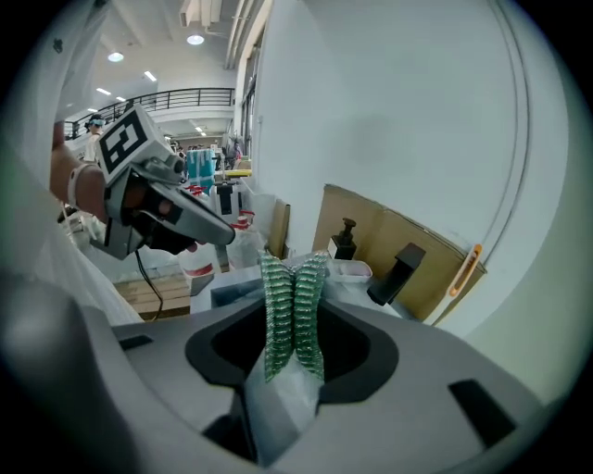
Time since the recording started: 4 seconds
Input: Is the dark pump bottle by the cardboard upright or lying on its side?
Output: Upright
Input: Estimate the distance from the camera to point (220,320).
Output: About 6.5 centimetres.
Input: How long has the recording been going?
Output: 4 seconds
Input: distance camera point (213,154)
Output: About 183.9 centimetres.
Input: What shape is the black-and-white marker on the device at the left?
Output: Square
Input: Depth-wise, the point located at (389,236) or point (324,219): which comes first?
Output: The point located at (389,236).
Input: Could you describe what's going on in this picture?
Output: A fisheye view looks out over a grey gripper with green ribbed fingers, inside a bright indoor space. On the left, a person's arm is beside another grey gripper device carrying a black-and-white square marker. Behind them are white bottles, some cardboard, a dark pump bottle and a large pale wall.
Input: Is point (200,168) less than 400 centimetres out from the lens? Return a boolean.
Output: True
